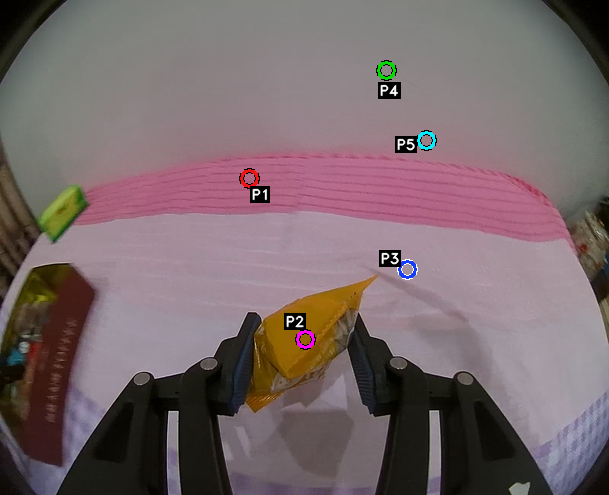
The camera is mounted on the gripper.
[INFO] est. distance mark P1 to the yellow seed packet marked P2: 28.0 cm
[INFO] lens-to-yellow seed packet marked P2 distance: 8.1 cm
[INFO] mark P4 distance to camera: 22.9 cm
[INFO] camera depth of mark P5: 29.3 cm
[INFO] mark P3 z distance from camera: 19.5 cm
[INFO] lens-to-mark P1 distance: 31.1 cm
